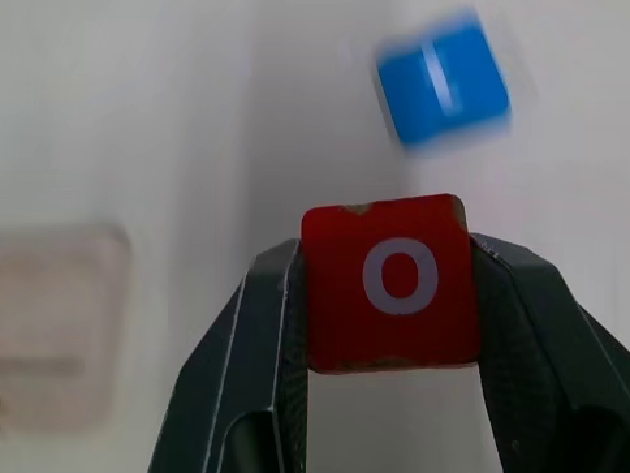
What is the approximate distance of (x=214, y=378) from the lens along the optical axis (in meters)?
0.06

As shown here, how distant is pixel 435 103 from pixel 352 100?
0.095 feet

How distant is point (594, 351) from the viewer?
63 mm

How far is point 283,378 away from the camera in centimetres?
6.4

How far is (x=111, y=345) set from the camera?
0.16 m

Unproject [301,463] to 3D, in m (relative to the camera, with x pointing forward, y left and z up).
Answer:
(0.077, 0.002, -0.034)

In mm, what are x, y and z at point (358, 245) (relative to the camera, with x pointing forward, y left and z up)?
(94, -8, -2)

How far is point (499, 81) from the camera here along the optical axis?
0.14 m

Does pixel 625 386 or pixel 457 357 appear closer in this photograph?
pixel 625 386

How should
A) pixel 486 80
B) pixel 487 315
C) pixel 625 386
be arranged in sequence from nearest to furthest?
1. pixel 625 386
2. pixel 487 315
3. pixel 486 80

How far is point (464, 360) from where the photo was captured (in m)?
0.09

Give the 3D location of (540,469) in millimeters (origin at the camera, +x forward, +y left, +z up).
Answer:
(64, -28, -29)

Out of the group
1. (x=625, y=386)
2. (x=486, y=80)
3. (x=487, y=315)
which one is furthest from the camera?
(x=486, y=80)

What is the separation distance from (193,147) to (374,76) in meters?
0.07

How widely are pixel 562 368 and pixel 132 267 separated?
0.14 metres

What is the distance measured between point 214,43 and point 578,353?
0.16m

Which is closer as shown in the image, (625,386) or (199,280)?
(625,386)

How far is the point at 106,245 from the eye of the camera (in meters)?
0.17

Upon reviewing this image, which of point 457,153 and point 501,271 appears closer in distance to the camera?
point 501,271

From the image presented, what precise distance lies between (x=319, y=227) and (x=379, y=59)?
0.293 ft

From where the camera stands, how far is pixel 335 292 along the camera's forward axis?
9.3 centimetres

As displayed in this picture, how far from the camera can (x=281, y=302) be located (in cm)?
7.3

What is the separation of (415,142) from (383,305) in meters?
0.07
